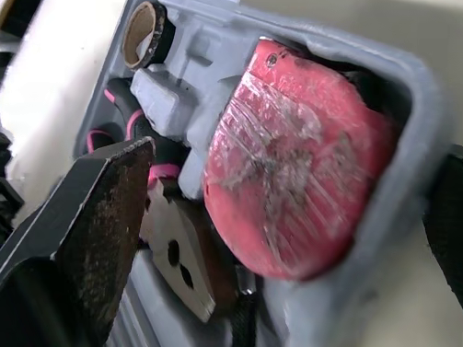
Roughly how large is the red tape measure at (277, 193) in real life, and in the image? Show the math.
Real span ≈ 5.7 cm
Edges: (243, 263), (338, 72)
Apparent span = √((338 - 243)² + (263 - 72)²) = 213 px
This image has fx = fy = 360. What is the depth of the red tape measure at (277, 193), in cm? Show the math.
Depth = focal length · real span / apparent span = 360 · 5.7 / 213 = 9.6 cm
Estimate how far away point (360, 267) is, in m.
0.07
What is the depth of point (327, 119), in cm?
8.6
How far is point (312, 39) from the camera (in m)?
0.10
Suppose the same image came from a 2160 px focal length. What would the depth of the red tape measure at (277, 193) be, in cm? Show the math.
Depth = focal length · real span / apparent span = 2160 · 5.7 / 213 = 57.8 cm
